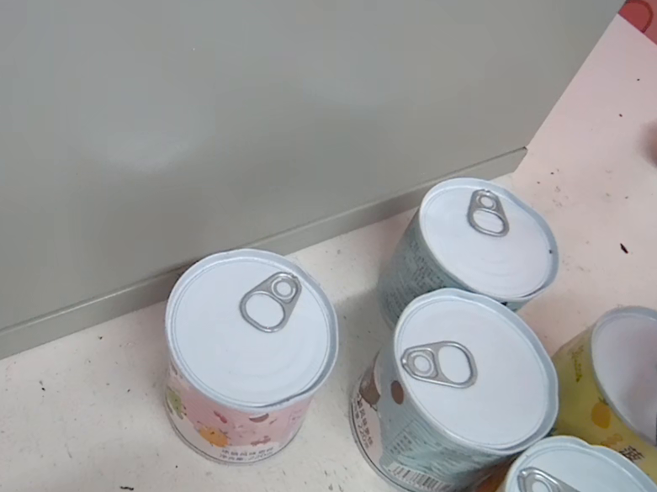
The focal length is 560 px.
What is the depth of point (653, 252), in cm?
39.6
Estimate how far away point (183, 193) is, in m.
0.256
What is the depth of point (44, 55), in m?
0.174
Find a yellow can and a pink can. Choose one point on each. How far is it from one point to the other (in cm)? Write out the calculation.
Yellow can: at (638, 364), depth ~ 26.4 cm
Pink can: at (251, 319), depth ~ 24.3 cm
Offset in the image plane ~ 18.3 cm
Depth offset = 26.4 - 24.3 = 2.1 cm
Total distance = sqrt(offset in the image plane**2 + depth offset**2) = sqrt(18.3**2 + 2.1**2) = 18.4 cm
